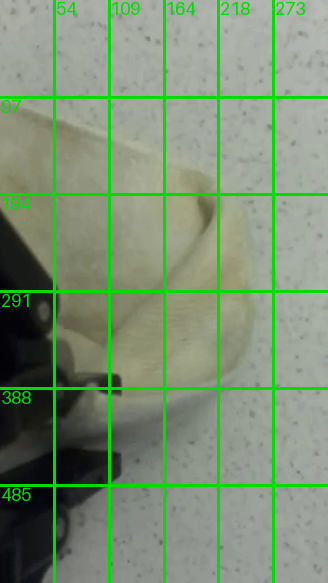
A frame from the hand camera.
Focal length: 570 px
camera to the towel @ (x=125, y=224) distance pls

about 20.9cm

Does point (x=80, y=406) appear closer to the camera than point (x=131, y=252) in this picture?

yes

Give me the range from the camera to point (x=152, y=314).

about 19.1cm

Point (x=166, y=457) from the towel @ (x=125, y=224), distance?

about 8.8cm

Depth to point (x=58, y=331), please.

about 20.5cm

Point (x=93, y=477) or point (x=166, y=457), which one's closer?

point (x=93, y=477)

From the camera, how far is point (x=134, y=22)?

about 21.9cm

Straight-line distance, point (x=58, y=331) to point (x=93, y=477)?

about 7.2cm

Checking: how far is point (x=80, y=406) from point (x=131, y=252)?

about 7.4cm

